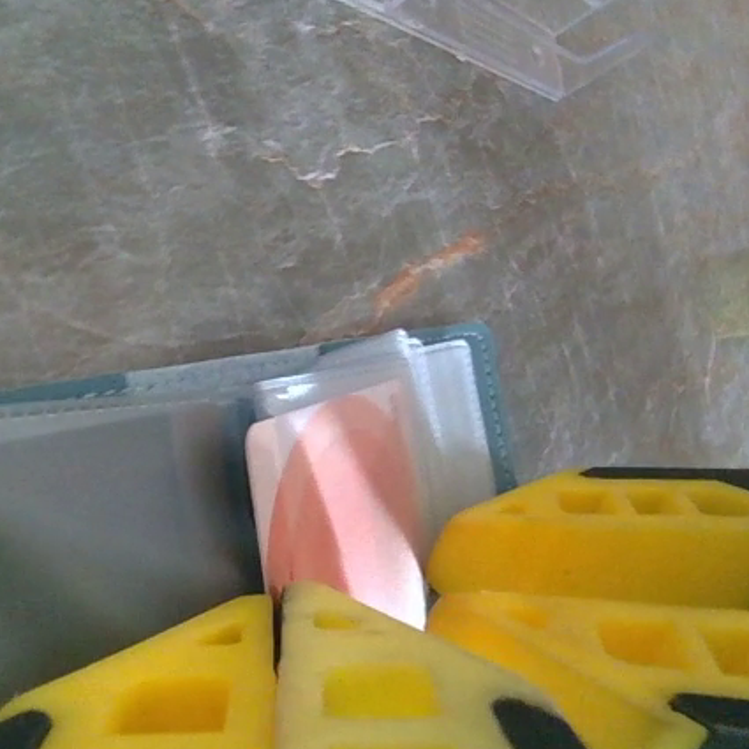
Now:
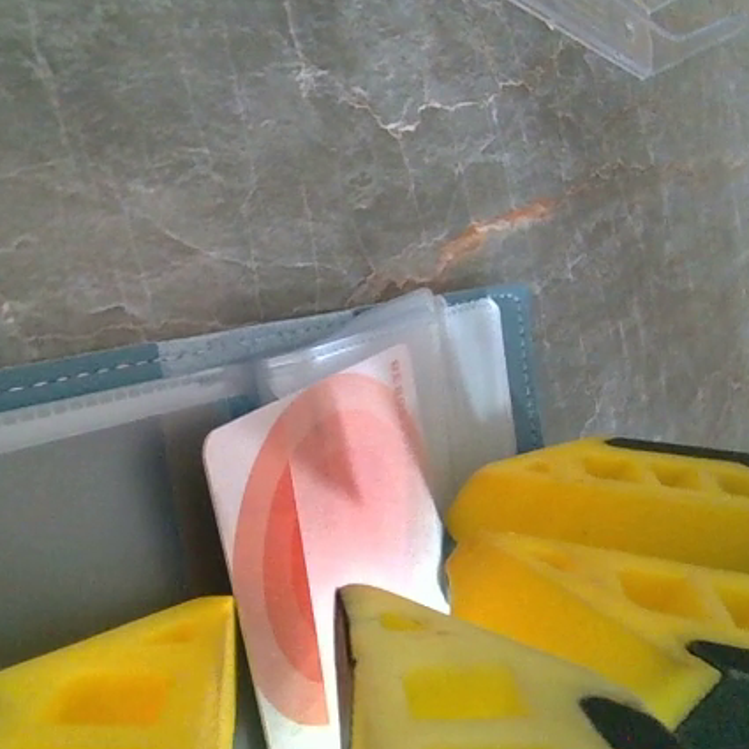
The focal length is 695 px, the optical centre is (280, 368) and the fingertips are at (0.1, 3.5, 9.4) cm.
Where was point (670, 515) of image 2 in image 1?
[649, 545]
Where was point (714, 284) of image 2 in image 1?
[648, 292]
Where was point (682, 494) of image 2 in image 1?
[659, 521]
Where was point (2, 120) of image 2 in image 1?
out of view
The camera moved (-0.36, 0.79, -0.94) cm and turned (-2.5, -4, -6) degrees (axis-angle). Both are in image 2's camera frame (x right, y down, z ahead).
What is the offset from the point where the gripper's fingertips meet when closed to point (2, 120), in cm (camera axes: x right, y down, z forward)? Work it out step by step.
Match in image 1: out of view, so can't triangulate
Depth by eye ≈ 9.1 cm
Right of the camera = (x − centre x) × depth ÷ focal length = (2 − 280) × 9.1 ÷ 695 = -3.6 cm
Down from the camera = (y − centre y) × depth ÷ focal length = (120 − 368) × 9.1 ÷ 695 = -3.2 cm
From the fingertips = (right, down, depth) − fingertips = (-3.6, -3.2, 9.1) − (0.1, 3.5, 9.4) = (-3.7, -6.7, -0.3) cm
Between the fingers? no
